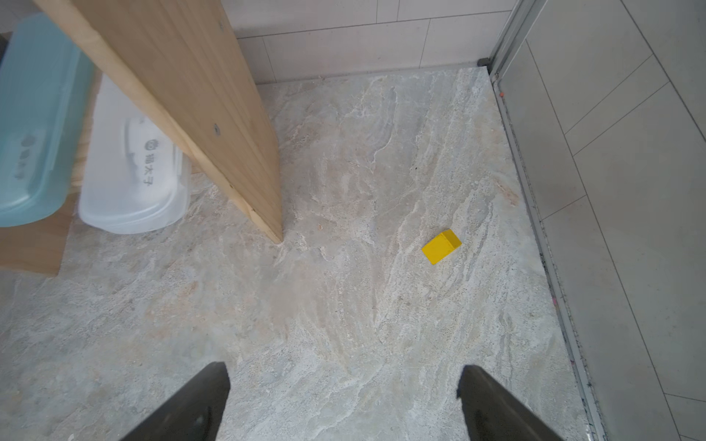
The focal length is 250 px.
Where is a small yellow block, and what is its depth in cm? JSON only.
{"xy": [439, 247], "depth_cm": 37.3}
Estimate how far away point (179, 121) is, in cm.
17.5
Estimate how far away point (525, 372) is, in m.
0.333
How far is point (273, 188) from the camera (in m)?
0.390
